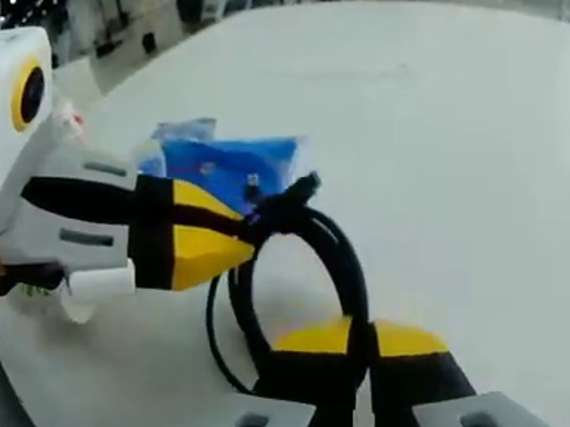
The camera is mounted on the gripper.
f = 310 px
Along the camera's viewing axis, the spot at (459, 378) is 2.4 in out.
Along the camera's viewing axis, the spot at (116, 27) is 164.2 in out.
Along the camera's viewing axis, the spot at (152, 139) is 15.1 in out.
